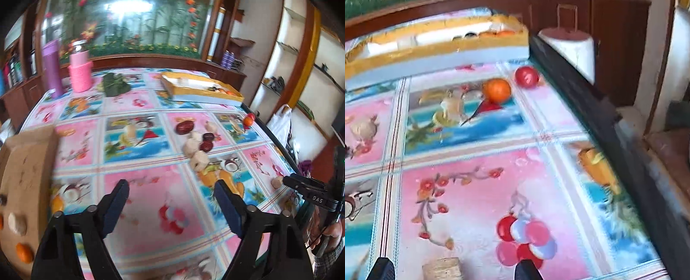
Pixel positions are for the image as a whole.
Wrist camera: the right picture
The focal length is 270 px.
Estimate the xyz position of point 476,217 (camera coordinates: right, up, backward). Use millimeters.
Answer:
(-29, -56, -187)

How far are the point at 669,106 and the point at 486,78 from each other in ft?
3.931

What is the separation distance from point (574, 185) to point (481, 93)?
0.171 metres

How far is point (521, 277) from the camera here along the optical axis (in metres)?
0.096

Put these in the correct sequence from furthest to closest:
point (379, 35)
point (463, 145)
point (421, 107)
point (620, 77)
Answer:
point (620, 77) → point (379, 35) → point (421, 107) → point (463, 145)

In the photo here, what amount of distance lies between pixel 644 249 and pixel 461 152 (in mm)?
173

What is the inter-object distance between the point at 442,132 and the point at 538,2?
4.331 feet

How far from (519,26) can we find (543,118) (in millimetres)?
218

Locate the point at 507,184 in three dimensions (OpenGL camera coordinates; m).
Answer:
(-0.007, -0.035, -0.212)

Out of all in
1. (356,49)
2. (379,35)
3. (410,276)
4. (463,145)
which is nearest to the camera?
(410,276)

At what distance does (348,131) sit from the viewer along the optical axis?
0.916 ft

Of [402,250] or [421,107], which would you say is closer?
[402,250]

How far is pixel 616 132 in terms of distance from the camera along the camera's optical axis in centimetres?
25.8

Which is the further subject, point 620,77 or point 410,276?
point 620,77

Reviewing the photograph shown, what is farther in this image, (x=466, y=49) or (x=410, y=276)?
(x=466, y=49)

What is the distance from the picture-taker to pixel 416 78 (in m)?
0.373

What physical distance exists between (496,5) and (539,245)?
4.472 feet

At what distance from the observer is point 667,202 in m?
0.187

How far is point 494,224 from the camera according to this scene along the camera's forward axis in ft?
0.599

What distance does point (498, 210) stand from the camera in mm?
193

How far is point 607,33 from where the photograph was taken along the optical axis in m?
1.372

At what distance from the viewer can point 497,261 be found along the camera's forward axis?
15.9cm

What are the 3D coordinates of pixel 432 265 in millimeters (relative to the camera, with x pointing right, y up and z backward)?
(-46, -70, -134)
